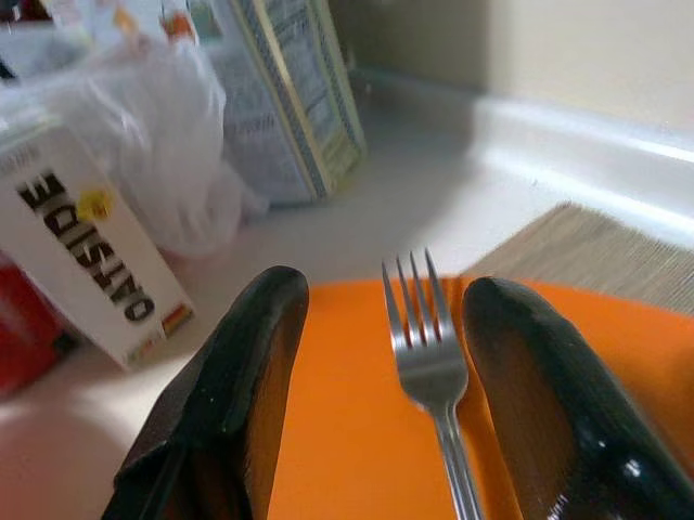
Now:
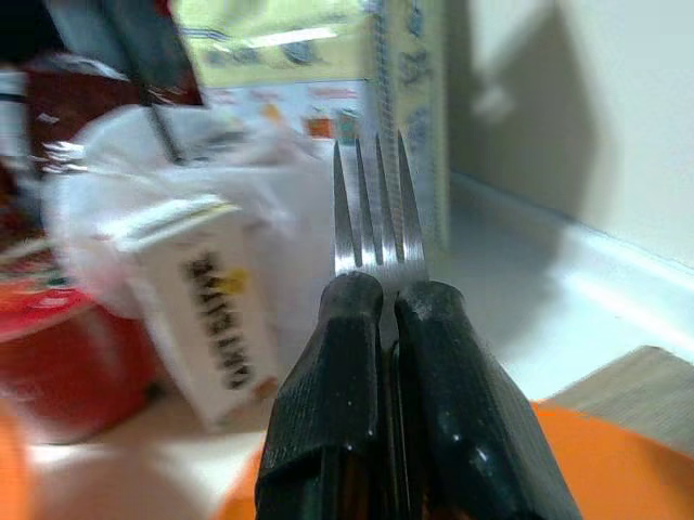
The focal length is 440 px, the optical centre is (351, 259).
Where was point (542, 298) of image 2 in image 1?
[462, 179]
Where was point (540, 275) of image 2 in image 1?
[460, 158]
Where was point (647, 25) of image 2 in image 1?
out of view
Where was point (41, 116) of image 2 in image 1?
out of view
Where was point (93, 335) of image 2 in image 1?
out of view
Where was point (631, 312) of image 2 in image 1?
[546, 175]
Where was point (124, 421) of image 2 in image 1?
[41, 378]
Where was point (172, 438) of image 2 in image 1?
[89, 383]
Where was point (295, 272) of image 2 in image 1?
[173, 188]
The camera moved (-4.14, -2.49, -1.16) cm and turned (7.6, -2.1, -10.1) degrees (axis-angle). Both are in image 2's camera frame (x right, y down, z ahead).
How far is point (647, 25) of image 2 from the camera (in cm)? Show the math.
Match in image 1: out of view, so can't triangulate
Depth ~ 21.3 cm
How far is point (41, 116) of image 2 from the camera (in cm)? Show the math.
Match in image 1: out of view, so can't triangulate
Depth ~ 27.1 cm
